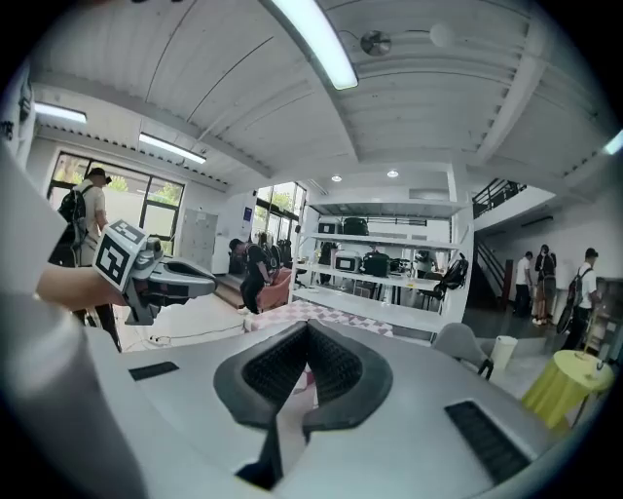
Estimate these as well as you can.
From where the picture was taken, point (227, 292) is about 2.861 m away.
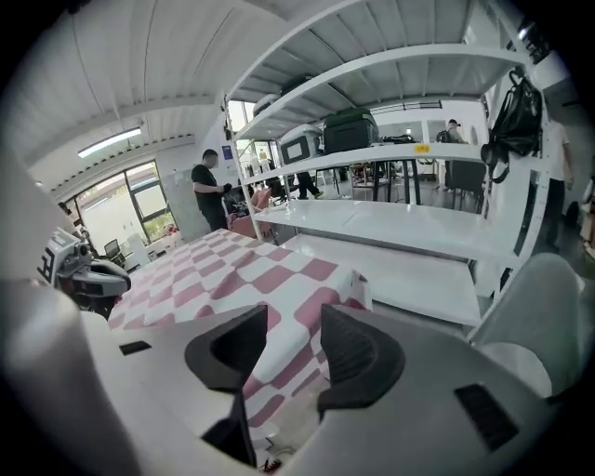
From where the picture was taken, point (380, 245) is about 1.253 m away.
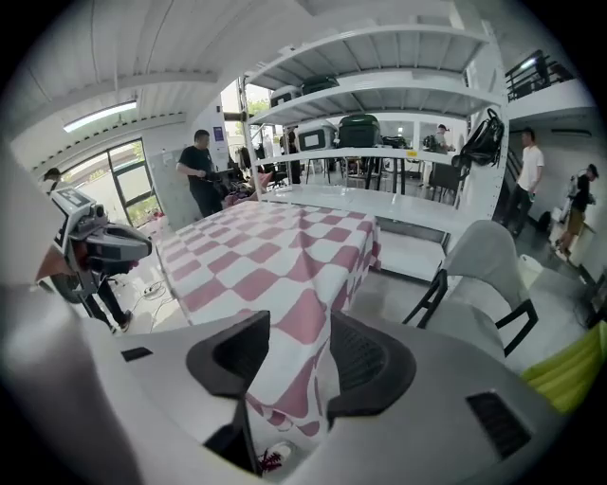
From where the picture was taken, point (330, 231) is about 0.439 m away.
